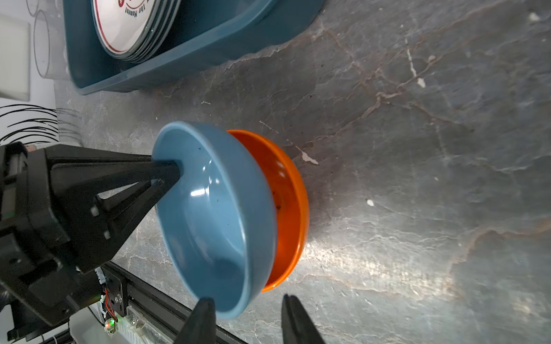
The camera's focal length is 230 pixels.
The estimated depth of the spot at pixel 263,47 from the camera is 20.4 centimeters.
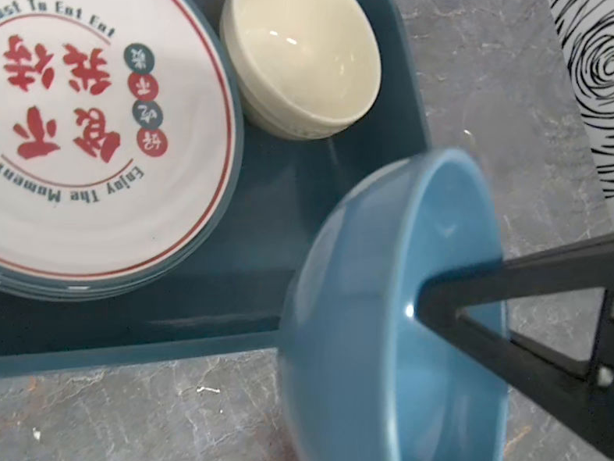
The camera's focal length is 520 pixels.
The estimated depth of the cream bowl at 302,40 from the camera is 40.2 centimeters.
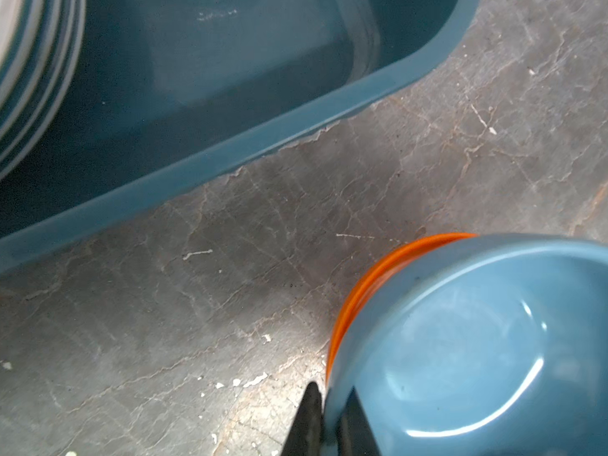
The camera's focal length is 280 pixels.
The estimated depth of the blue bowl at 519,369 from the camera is 10.7 centimeters.
